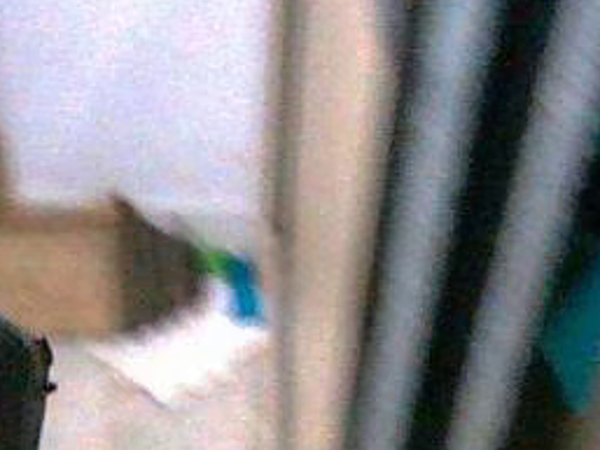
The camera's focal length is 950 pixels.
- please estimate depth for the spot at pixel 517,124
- It's 27.1 cm away.
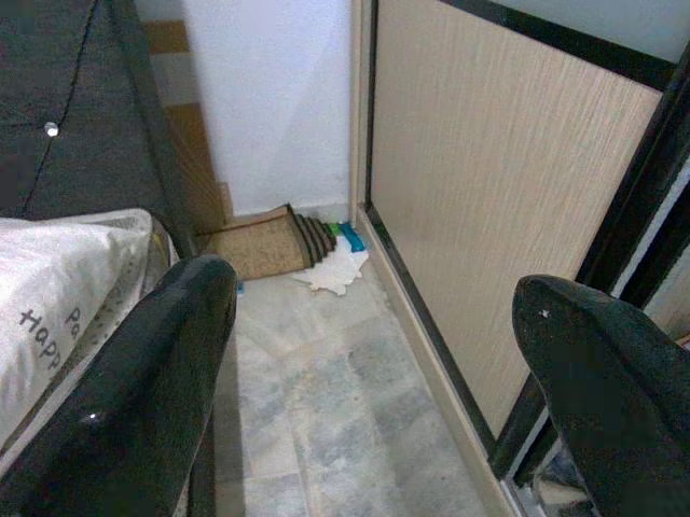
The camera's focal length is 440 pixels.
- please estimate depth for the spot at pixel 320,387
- It's 91.9 cm away.
